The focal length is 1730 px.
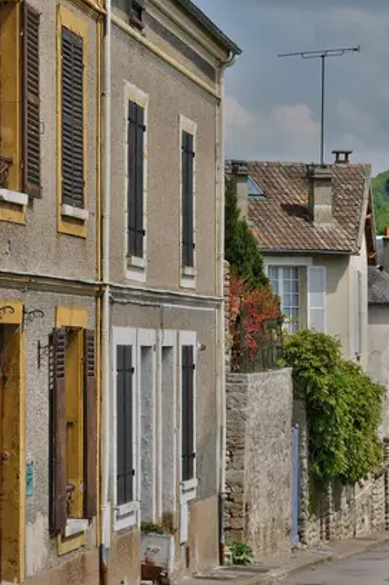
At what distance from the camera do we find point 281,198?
41.9m

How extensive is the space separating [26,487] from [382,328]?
34.0m

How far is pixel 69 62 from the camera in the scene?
53.4 ft

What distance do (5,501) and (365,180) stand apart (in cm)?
2924

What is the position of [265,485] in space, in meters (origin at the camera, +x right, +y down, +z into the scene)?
(1.10, 3.00, 27.02)

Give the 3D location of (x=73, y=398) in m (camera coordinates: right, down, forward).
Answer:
(-1.17, 1.02, 16.78)

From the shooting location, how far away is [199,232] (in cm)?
2277

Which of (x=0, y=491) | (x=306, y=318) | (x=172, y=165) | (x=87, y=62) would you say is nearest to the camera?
(x=0, y=491)

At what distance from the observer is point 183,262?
21733 mm

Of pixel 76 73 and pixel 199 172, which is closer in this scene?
pixel 76 73

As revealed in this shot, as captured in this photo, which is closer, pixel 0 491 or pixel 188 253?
pixel 0 491

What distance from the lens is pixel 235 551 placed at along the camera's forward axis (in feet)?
81.7

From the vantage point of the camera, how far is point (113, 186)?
716 inches

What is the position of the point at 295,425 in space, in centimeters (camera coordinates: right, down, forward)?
(183, 241, 3149)

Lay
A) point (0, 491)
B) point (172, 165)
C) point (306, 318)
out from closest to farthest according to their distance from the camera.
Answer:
1. point (0, 491)
2. point (172, 165)
3. point (306, 318)

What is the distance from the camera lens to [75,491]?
16.8m

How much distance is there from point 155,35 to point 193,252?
10.9 feet

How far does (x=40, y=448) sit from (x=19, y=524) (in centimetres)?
93

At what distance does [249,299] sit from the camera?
28.7 meters

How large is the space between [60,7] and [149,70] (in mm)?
3930

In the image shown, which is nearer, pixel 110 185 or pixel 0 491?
pixel 0 491

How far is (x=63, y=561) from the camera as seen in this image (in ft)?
52.6

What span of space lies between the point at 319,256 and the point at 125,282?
22.5 meters
